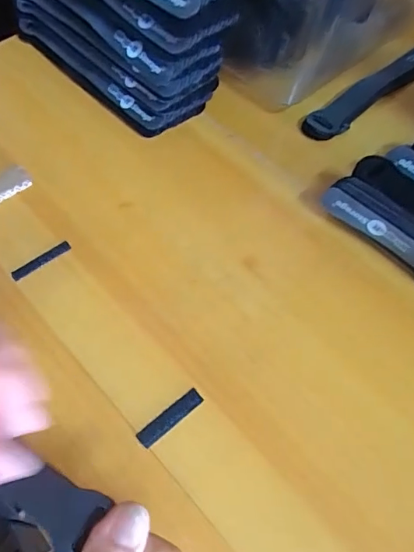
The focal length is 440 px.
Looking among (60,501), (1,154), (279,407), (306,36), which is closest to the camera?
(60,501)

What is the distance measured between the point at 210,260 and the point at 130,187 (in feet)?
0.292

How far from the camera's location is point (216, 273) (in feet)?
1.067

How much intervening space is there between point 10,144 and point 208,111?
17.5 centimetres

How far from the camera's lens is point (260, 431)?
26.5cm

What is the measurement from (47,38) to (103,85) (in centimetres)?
7.8

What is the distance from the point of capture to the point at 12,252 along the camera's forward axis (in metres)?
0.304

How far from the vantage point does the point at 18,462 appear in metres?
0.131

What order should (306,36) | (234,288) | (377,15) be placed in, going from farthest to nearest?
(377,15) > (306,36) > (234,288)

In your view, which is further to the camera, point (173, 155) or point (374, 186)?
point (173, 155)

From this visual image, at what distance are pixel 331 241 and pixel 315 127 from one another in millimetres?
110

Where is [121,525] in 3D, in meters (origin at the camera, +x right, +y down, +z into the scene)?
(-0.034, 0.097, 0.159)

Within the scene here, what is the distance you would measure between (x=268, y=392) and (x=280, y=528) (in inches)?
3.02

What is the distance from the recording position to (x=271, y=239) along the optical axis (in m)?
0.348

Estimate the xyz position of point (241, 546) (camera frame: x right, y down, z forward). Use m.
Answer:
(0.018, 0.147, 0.231)

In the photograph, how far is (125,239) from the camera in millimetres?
328

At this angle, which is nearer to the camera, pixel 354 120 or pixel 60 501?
pixel 60 501

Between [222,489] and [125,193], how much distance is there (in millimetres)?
224

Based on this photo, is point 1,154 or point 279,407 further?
point 1,154

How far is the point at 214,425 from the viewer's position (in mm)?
263

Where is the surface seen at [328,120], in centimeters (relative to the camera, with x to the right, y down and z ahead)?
(9.6, -12.7, 40.3)

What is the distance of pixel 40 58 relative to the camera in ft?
1.407

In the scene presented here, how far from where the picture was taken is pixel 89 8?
36.2 cm
